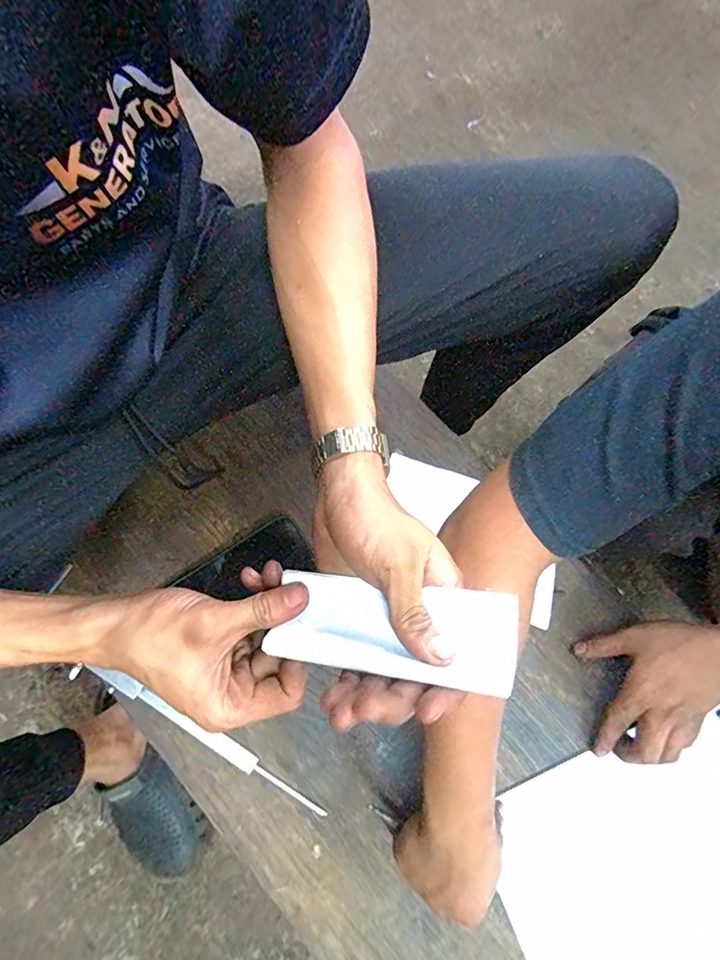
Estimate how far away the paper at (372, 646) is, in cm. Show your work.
Opposite edges: (265, 633), (515, 675)
True size ≈ 14.0 cm
Size in pixels = √((515 − 265)² + (675 − 633)²) = 254 px
Focal length ≈ 470 px
Distance from the camera = focal length × true size ÷ size in pixels = 470 × 14.0 ÷ 254 = 25.9 cm
